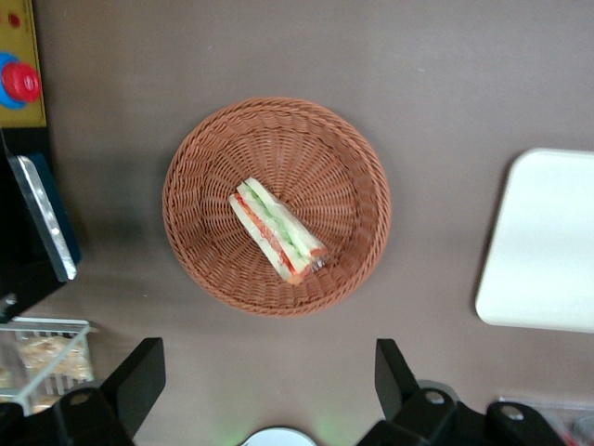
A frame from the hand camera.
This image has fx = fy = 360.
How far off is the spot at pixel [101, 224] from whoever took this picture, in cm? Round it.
53 cm

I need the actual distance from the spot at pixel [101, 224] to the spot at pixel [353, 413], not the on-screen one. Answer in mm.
524 mm

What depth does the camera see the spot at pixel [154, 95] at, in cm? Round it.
47 cm

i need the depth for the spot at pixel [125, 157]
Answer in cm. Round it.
50 cm

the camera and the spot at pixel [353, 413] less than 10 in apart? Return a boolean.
false

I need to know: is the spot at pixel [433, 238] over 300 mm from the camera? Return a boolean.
true

